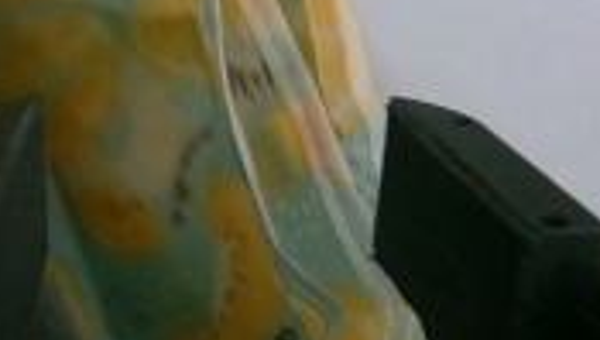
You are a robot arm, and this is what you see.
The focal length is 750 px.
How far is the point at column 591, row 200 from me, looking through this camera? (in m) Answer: 0.320
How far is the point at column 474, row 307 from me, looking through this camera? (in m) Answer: 0.085
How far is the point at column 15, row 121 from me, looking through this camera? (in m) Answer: 0.089
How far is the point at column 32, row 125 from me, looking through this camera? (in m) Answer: 0.094
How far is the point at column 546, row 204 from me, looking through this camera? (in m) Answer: 0.081
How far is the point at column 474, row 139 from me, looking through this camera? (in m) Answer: 0.095
